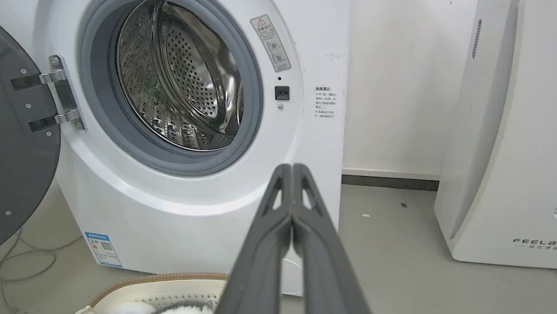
Input: Is the gap between the camera and the spot at (500, 7) smaller than 11 inches? Yes or no?
Output: No
Input: Now find how far the spot at (379, 130) is from the spot at (540, 139).
Output: 17.9 inches
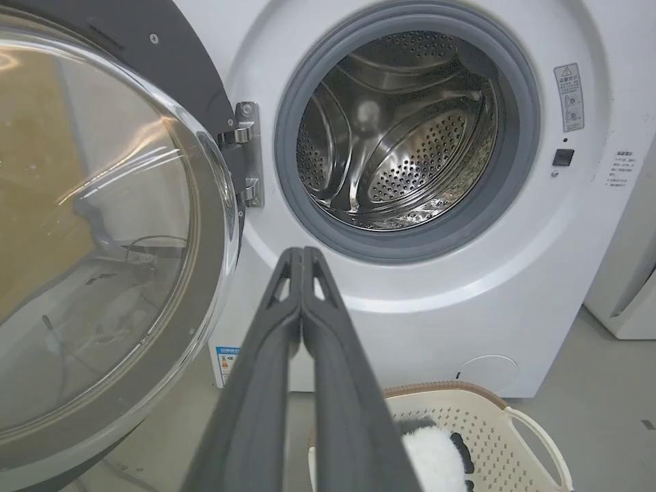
Input: Is the gap between the camera and the spot at (389, 195) smaller than 46 inches? Yes or no?
Output: Yes
Input: Now find how far the spot at (162, 466) is from the spot at (62, 49).
Output: 24.4 inches
